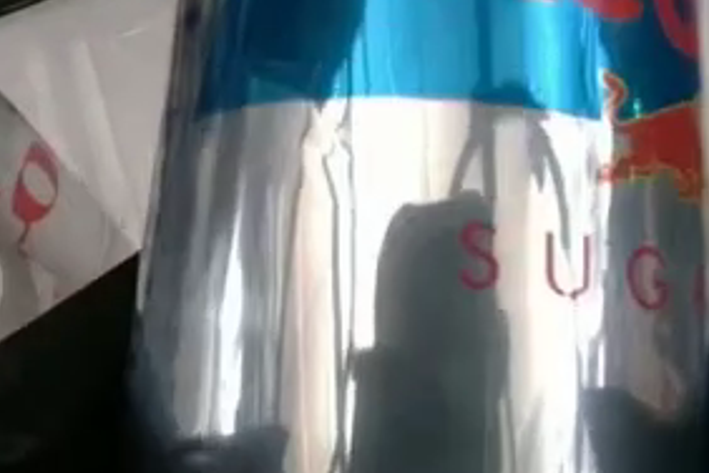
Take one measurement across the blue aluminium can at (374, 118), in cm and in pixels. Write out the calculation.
Real size ≈ 4.7 cm
Edge pixels: (167, 118), (697, 118)
Apparent size = 697 - 167 = 530 px
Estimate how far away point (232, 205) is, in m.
0.067
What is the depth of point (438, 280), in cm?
6.0
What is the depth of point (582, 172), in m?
0.064
